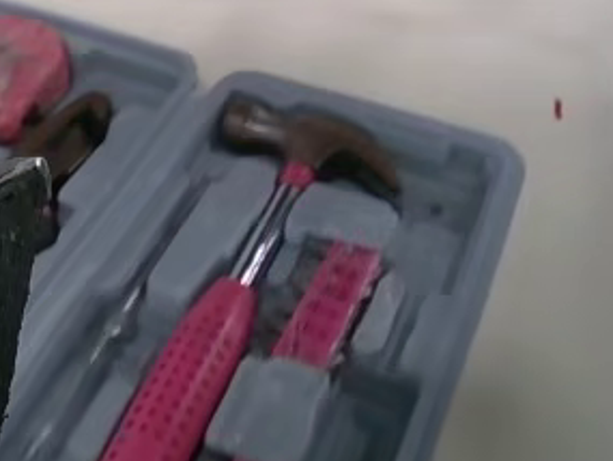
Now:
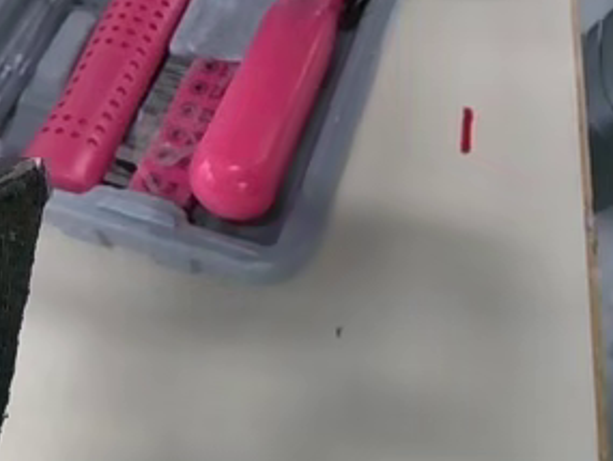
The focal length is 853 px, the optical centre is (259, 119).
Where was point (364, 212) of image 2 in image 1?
out of view
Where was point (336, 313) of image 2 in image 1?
out of view
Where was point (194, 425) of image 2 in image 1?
out of view
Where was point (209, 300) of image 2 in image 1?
out of view
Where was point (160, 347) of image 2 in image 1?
out of view
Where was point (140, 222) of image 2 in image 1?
out of view
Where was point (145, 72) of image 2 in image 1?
out of view
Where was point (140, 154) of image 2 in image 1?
out of view
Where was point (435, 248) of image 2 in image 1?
out of view
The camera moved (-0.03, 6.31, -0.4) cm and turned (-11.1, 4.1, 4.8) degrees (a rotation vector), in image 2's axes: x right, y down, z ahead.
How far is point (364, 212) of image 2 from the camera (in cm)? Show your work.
Same point in image 1: out of view, so can't triangulate
Estimated depth: about 23.1 cm
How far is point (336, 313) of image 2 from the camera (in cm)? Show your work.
Same point in image 1: out of view, so can't triangulate
Estimated depth: about 21.3 cm
